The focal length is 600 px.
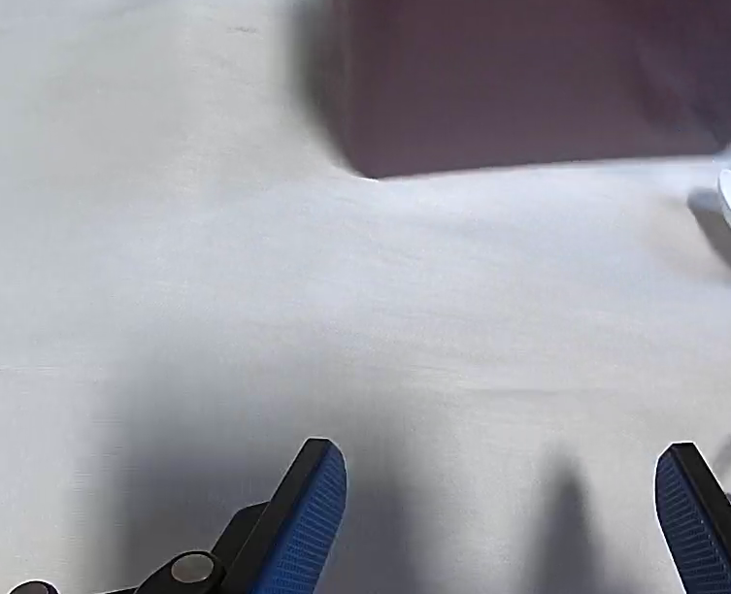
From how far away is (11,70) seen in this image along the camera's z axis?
0.760ft

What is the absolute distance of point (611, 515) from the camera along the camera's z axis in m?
0.149

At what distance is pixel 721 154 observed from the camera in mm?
216

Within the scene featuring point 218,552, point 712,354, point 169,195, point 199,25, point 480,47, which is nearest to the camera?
point 218,552

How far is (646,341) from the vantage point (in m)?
0.176

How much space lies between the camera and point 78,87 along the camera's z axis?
224 mm

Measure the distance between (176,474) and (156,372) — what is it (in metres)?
0.031

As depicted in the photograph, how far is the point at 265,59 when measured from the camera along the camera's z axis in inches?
9.17

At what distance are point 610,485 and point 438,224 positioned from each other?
0.099 m

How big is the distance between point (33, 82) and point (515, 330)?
0.756 feet

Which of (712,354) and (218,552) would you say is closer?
(218,552)

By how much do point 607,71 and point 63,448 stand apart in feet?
0.653

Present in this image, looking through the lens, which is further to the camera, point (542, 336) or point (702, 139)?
point (702, 139)

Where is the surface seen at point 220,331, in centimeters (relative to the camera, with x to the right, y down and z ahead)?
(-4.3, 1.0, 17.4)

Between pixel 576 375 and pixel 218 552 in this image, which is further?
pixel 576 375

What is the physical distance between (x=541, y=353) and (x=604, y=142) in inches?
3.33

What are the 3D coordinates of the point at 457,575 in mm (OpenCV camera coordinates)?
(21, 72, 142)

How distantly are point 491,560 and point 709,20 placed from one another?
171 mm

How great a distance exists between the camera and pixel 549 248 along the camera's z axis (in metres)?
0.193

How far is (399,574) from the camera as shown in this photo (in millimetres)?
142

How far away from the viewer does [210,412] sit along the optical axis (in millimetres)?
162

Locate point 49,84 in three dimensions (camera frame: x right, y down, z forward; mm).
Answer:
(-144, -90, 226)

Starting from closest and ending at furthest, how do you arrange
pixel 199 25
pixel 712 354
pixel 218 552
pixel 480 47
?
pixel 218 552 < pixel 480 47 < pixel 712 354 < pixel 199 25
